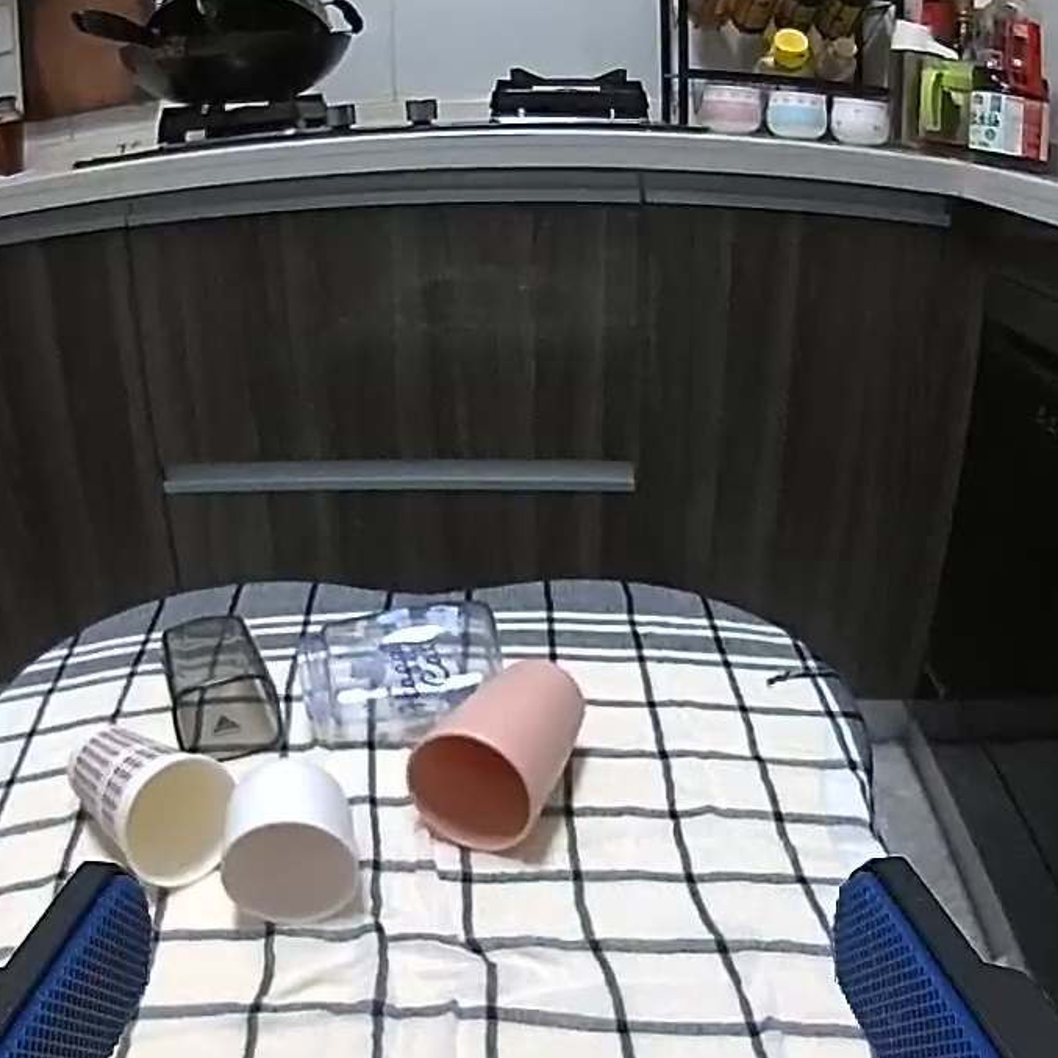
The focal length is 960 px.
Someone told to hand over the right one of the white cup at <289, 822> and the pink cup at <480, 780>, as seen in this photo, gives the white cup at <289, 822>. Was that wrong? yes
If a tool must reach the pink cup at <480, 780> from the side facing the white cup at <289, 822>, is that left or right, from the camera's view? left
